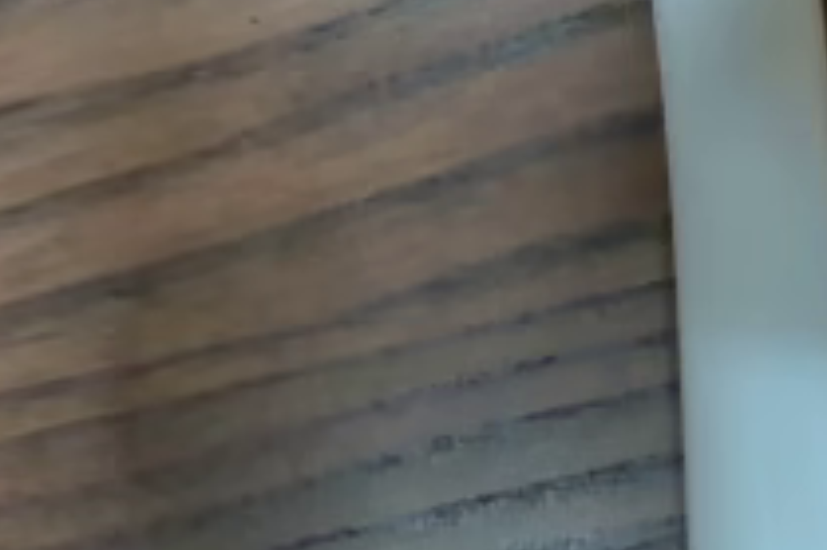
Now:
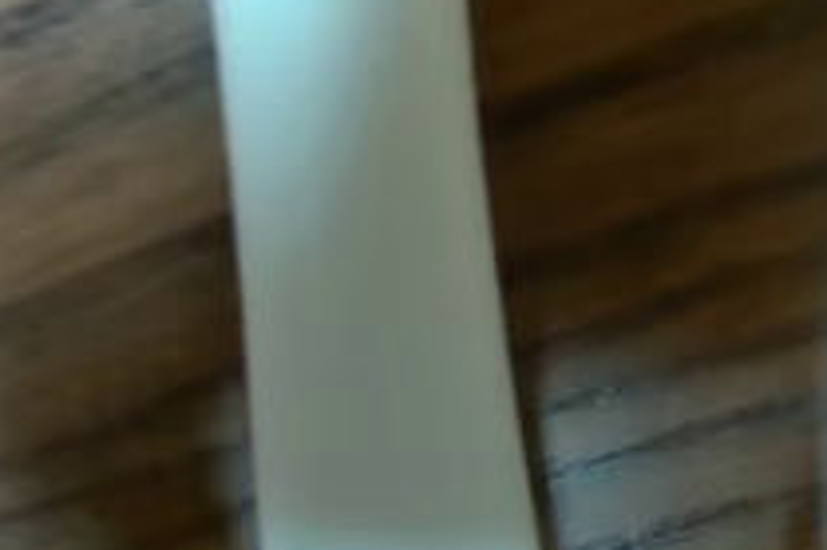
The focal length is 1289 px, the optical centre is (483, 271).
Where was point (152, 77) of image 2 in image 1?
[393, 78]
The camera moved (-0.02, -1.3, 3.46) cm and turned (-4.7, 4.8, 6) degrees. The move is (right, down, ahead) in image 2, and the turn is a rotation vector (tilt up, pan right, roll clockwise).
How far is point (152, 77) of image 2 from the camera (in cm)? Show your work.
Match in image 1: (393, 78)
Lens distortion: small
Corrected for the turn = (393, 78) rotated by (4.7, -4.8, -6) degrees = (256, -18)
Shift in x = 256 - 152 = 104 px
Pixels from centre = 256 - 483 = -227 px
Depth = (focal length * move right - pixels from centre * move ahead) / shift = (1289 * (-0.02) - (-227) * 3.46) / 104 = (-25.78 - (-785.42)) / 104 = 759.64 / 104 = 7.3 cm
